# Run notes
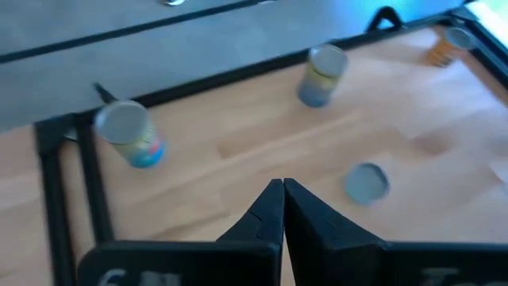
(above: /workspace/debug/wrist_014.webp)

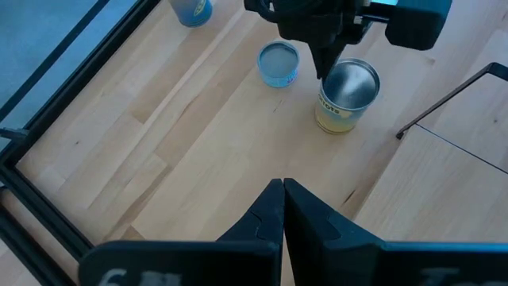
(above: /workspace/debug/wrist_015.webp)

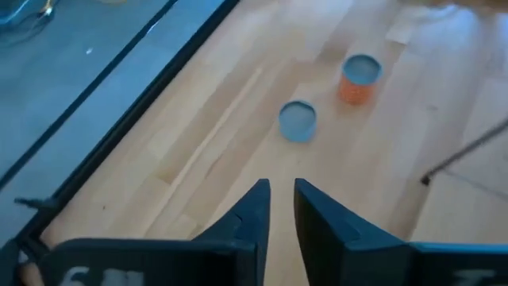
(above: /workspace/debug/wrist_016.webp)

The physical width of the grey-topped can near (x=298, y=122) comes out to 6.1 centimetres.
